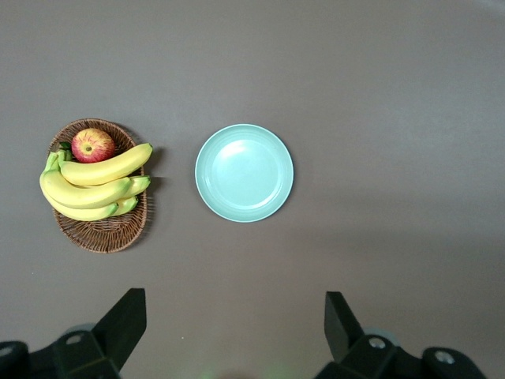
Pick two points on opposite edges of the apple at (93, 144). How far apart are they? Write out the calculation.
Physical span ≈ 6.5 cm
Opposite edges: (93, 128), (93, 162)
Span in the image = 162 − 128 = 34 px
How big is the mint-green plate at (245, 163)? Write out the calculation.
Physical span ≈ 19.8 cm
Opposite edges: (244, 124), (244, 222)
Span in the image = 222 − 124 = 98 px
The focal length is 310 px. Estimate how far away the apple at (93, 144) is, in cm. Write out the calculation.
Depth = focal length × physical span ÷ span in the image = 310 × 6.5 ÷ 34 = 59.3 cm
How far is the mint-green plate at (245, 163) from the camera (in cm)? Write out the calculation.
Depth = focal length × physical span ÷ span in the image = 310 × 19.8 ÷ 98 = 62.6 cm
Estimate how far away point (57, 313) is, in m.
0.707
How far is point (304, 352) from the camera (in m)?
0.691
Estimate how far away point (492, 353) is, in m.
0.668
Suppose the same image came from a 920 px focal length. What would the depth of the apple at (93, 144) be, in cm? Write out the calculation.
Depth = focal length × physical span ÷ span in the image = 920 × 6.5 ÷ 34 = 175.9 cm
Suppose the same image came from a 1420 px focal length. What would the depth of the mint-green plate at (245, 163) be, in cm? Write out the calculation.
Depth = focal length × physical span ÷ span in the image = 1420 × 19.8 ÷ 98 = 286.9 cm
